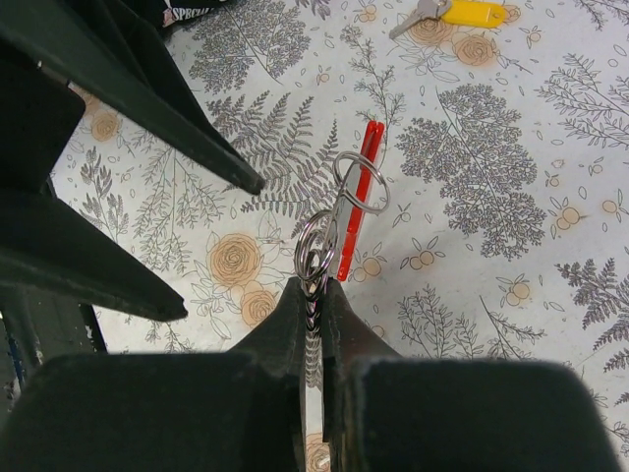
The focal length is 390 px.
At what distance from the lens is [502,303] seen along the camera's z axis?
0.239m

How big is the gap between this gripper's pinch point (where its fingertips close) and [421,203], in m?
0.142

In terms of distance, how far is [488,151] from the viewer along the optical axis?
26.4 cm

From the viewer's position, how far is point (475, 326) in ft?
0.782

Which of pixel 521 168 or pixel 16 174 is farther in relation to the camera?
pixel 521 168

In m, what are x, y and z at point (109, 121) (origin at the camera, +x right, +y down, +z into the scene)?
(-0.179, -0.102, 0.328)

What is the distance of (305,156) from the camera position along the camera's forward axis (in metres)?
0.287

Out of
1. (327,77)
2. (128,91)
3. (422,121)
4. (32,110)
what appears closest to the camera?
(128,91)

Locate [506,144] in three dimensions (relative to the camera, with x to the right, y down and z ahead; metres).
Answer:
(0.130, -0.066, 0.263)

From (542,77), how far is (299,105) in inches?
6.96

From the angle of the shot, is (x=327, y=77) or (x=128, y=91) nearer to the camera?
(x=128, y=91)

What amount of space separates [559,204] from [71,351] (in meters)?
0.356

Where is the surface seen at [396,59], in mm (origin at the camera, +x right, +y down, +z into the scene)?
(61, -139, 295)

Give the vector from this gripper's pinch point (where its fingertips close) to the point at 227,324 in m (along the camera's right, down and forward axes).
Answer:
(-0.062, 0.039, 0.116)

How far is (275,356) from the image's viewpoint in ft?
0.248

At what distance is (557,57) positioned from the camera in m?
0.273

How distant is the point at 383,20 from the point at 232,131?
0.150m

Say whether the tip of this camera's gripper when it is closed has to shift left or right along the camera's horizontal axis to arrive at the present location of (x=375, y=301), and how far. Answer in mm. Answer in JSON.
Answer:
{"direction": "right", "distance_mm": 39}

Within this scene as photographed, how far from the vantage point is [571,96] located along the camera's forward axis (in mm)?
264

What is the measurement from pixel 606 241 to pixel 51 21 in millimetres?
288

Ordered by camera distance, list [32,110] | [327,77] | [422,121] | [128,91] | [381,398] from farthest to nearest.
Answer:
1. [327,77]
2. [422,121]
3. [32,110]
4. [128,91]
5. [381,398]

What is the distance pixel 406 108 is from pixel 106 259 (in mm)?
232

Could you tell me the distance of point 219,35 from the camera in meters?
0.330

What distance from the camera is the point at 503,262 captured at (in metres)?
0.245

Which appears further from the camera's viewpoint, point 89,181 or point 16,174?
point 89,181

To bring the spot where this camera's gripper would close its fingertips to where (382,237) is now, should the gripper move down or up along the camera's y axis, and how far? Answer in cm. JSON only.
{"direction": "up", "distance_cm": 2.1}
